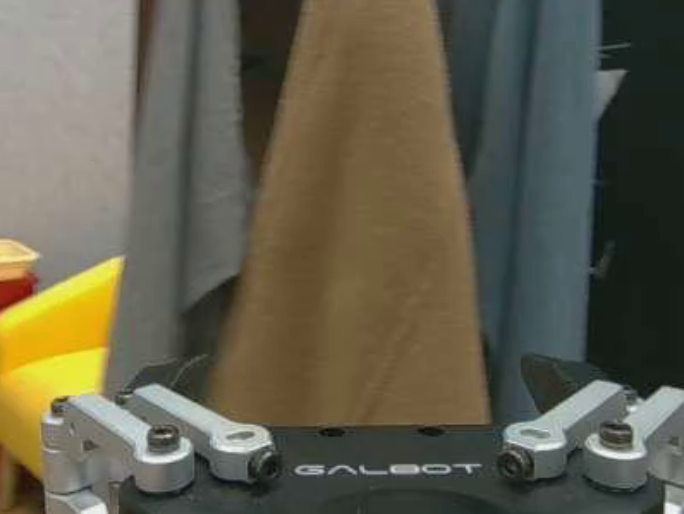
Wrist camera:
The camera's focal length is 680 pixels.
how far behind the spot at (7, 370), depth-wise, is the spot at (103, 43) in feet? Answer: 1.2 ft
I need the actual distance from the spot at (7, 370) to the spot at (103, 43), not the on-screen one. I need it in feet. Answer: 2.9 ft
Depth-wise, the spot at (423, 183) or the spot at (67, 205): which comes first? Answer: The spot at (423, 183)
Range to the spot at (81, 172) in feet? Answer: 5.8 ft
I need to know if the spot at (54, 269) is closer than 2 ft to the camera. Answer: No
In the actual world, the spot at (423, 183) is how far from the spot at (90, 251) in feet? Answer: 5.5 ft
